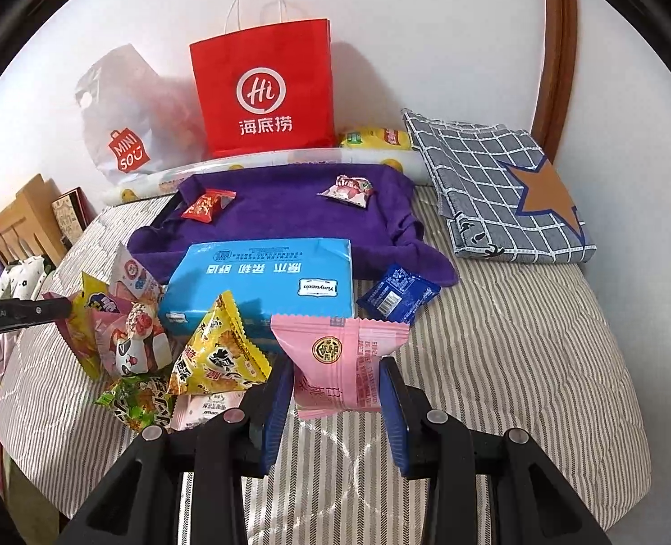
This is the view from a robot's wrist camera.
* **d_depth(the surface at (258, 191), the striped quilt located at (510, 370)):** 8.1 inches
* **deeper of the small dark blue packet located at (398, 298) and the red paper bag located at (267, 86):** The red paper bag
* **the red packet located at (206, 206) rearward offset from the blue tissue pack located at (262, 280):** 6.0 inches
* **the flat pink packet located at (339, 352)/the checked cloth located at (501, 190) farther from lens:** The checked cloth
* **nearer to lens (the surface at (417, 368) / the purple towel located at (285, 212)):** The surface at (417, 368)
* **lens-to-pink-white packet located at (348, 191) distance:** 14.5 inches
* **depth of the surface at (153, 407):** 6.1 inches
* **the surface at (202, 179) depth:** 16.0 inches
